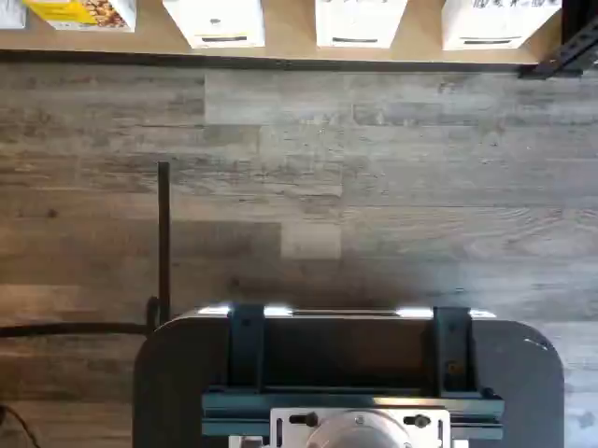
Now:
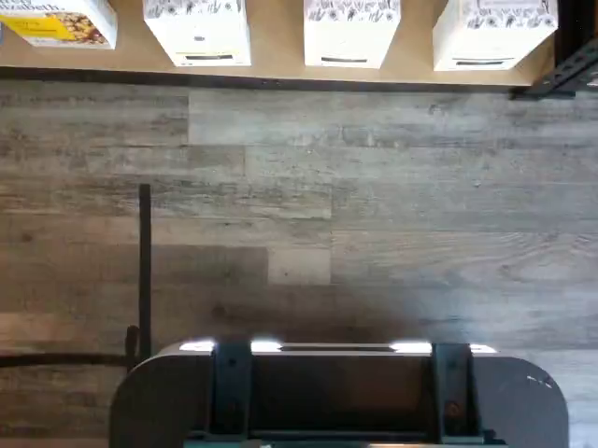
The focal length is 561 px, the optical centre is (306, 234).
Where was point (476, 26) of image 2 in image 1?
[482, 6]
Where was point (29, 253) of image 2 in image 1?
[55, 228]
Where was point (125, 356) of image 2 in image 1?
[146, 325]
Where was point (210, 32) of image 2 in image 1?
[226, 14]
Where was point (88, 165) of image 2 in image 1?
[110, 144]
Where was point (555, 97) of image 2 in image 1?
[562, 75]
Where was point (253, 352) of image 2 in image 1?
[266, 315]
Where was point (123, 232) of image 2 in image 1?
[144, 208]
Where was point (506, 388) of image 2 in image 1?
[505, 350]
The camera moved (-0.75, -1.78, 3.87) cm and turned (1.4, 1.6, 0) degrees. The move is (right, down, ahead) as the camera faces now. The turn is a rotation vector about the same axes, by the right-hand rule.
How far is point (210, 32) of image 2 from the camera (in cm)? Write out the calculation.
In image 1: (226, 14)
Lens distortion: small
With the camera's turn undone = (226, 14) rotated by (-1.4, -1.6, 0) degrees = (211, 29)
Parallax in y = 29 - 32 = -3 px, too small to triangulate
Depth ≈ 76.3 cm
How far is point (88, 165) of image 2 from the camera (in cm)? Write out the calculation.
In image 1: (110, 144)
Lens distortion: small
With the camera's turn undone = (110, 144) rotated by (-1.4, -1.6, 0) degrees = (93, 157)
Parallax in y = 157 - 165 = -8 px, too small to triangulate
Depth ≈ 96.3 cm
